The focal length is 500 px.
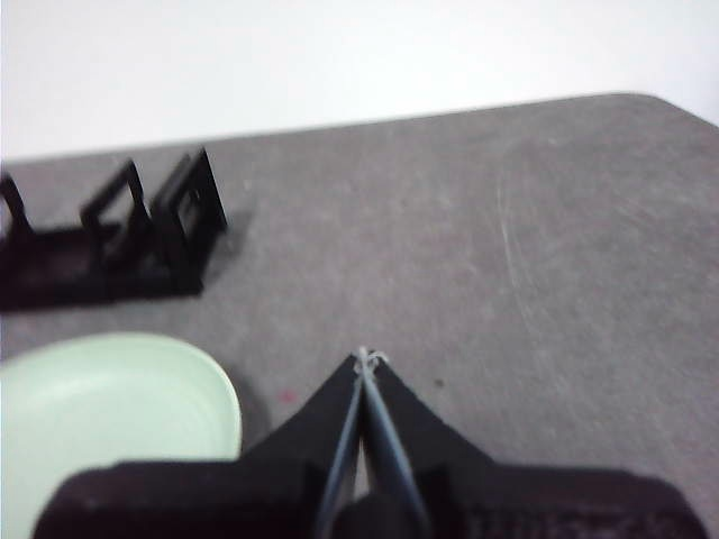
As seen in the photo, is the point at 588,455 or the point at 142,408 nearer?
the point at 588,455

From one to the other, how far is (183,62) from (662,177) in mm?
599

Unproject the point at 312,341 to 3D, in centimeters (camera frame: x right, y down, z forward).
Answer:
(-3.7, 5.0, 33.8)

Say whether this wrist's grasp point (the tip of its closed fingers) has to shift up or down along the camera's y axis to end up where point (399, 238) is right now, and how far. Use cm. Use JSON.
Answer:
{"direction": "up", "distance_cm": 5.2}

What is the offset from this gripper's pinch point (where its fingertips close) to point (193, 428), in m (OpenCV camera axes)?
(-0.098, 0.064, 0.151)

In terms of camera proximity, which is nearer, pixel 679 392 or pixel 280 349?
pixel 679 392

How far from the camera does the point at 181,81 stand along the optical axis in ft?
2.30

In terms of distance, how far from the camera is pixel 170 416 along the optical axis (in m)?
0.29

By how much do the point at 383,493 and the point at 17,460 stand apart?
10.70 inches

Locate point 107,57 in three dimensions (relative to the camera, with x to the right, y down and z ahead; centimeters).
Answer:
(-35.1, -28.2, 68.3)

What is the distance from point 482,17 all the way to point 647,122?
0.815ft

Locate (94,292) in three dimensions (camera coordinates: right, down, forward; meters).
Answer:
(-0.213, 0.019, 0.395)

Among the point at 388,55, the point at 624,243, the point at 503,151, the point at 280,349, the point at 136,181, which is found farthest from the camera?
the point at 388,55

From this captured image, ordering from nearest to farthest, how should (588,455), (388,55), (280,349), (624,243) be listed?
(588,455), (280,349), (624,243), (388,55)

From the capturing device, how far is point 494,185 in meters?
0.51

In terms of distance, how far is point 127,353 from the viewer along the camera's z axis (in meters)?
0.33

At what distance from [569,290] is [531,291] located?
0.082 feet

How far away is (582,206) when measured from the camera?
45.9 centimetres

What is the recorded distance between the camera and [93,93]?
70.6 centimetres

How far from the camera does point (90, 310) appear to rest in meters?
0.40

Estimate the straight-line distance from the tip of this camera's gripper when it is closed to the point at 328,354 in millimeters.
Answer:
196

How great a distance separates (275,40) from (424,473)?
27.66 inches

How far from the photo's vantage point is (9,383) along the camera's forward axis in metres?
0.32

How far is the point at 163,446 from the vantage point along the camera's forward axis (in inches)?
10.88

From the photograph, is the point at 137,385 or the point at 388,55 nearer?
the point at 137,385

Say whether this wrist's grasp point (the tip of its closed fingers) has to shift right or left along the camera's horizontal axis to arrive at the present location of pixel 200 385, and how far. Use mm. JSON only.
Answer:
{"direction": "left", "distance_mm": 99}

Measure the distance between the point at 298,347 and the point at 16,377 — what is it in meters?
0.18
